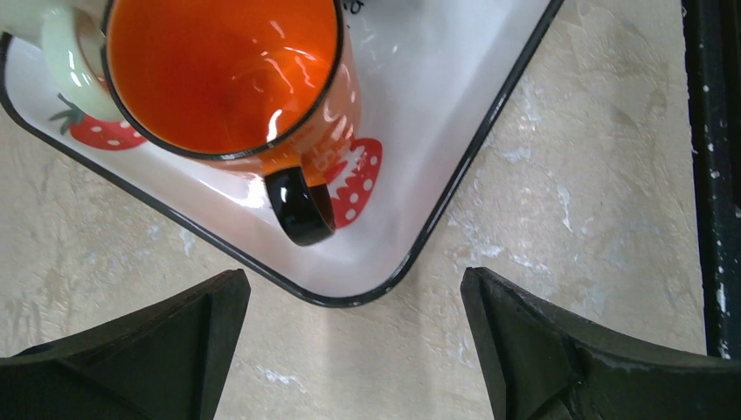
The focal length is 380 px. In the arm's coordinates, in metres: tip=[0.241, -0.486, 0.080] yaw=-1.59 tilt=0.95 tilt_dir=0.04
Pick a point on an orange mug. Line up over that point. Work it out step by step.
Orange mug: at (230, 83)
Spot straight below the gripper: (369, 272)
Offset right in the picture ≈ -0.074 m
Offset up in the picture ≈ 0.100 m
Picture right, in the arm's axes = (cos(yaw), sin(yaw)) = (cos(-1.59), sin(-1.59)) = (-0.019, -1.000)
Picture up, in the arm's axes = (-sin(yaw), cos(yaw)) = (1.000, -0.019)
Move = offset right × picture right + offset up × picture up = -0.074 × (-0.019, -1.000) + 0.100 × (1.000, -0.019) = (0.101, 0.072) m
Goal = tip + move = (0.241, -0.486) + (0.101, 0.072) = (0.342, -0.414) m
Distance to move = √(0.101² + 0.072²) = 0.124 m
Lined up to begin with (within 0.02 m)? 0.124 ≥ 0.02, so no
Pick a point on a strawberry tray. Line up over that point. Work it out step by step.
Strawberry tray: at (443, 52)
Spot straight below the gripper: (369, 272)
Offset right in the picture ≈ 0.042 m
Offset up in the picture ≈ 0.123 m
Picture right, in the arm's axes = (cos(yaw), sin(yaw)) = (cos(-1.59), sin(-1.59)) = (-0.019, -1.000)
Picture up, in the arm's axes = (-sin(yaw), cos(yaw)) = (1.000, -0.019)
Move = offset right × picture right + offset up × picture up = 0.042 × (-0.019, -1.000) + 0.123 × (1.000, -0.019) = (0.122, -0.044) m
Goal = tip + move = (0.241, -0.486) + (0.122, -0.044) = (0.363, -0.530) m
Distance to move = √(0.122² + (-0.044)²) = 0.130 m
Lined up to begin with (within 0.02 m)? 0.130 ≥ 0.02, so no
